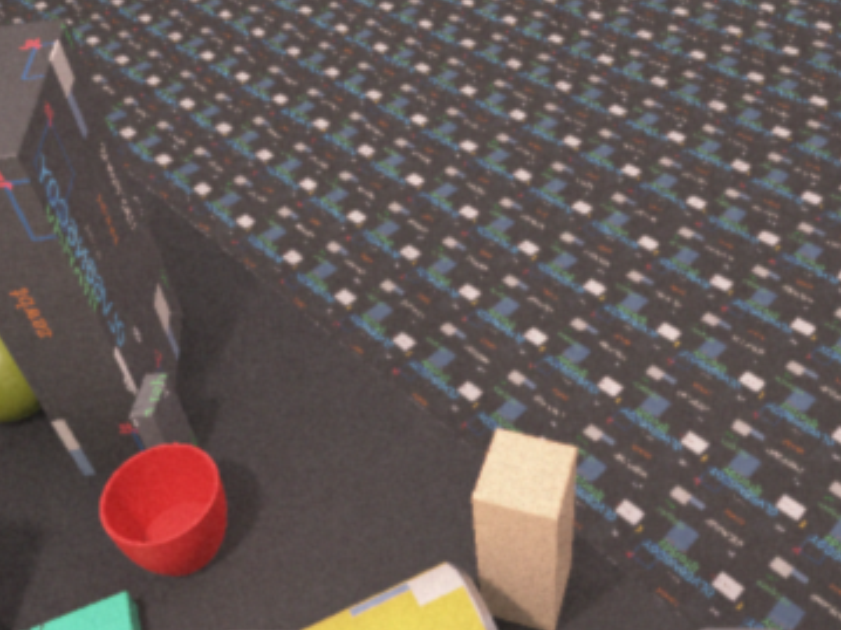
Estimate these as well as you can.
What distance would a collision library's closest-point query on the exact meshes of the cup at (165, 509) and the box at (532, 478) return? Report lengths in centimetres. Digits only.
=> 13.2
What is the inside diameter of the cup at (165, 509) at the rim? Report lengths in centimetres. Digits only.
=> 5.3
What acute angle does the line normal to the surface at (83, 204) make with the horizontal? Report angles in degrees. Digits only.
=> 0
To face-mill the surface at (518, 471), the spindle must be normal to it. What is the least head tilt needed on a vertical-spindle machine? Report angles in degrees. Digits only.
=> 0
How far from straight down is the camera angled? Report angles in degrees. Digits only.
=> 44
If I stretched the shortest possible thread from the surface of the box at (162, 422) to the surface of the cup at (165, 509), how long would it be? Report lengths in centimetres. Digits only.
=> 0.9
